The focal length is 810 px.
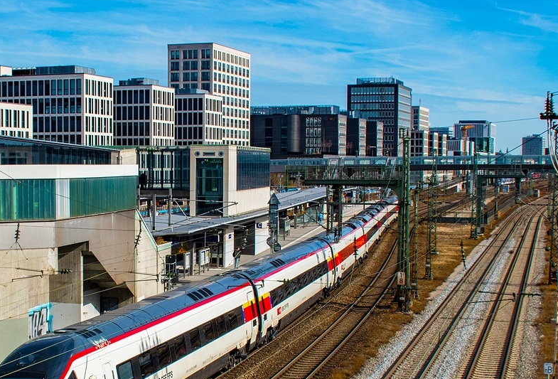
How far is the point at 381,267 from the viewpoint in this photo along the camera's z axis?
59.5 m

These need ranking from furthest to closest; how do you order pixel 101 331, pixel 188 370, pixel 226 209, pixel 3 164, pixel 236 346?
pixel 226 209 > pixel 3 164 > pixel 236 346 > pixel 188 370 > pixel 101 331

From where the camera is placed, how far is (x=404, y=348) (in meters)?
32.2

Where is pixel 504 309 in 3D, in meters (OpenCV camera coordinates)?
(11.17, 6.08, 41.62)

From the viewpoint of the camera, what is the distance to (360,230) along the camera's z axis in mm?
59556

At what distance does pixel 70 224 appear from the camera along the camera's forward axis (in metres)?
30.7

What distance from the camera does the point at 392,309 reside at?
41661 millimetres

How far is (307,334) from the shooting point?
34726 millimetres

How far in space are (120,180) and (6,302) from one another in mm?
10399

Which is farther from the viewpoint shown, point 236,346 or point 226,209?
point 226,209

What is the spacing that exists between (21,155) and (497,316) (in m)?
24.2

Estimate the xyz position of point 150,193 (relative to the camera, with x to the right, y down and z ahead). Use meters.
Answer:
(-11.28, 0.34, 69.75)

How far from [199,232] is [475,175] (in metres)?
40.8

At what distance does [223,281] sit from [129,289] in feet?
36.9

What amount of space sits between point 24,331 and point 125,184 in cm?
1098

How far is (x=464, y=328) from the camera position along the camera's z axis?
3674cm

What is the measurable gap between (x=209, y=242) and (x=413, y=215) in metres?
28.3

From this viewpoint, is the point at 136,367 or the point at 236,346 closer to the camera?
the point at 136,367

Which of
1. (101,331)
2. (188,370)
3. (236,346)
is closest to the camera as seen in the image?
(101,331)

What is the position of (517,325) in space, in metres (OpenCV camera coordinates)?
(10.61, 6.17, 37.42)

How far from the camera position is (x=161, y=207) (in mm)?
70210

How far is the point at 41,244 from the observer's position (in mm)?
28770
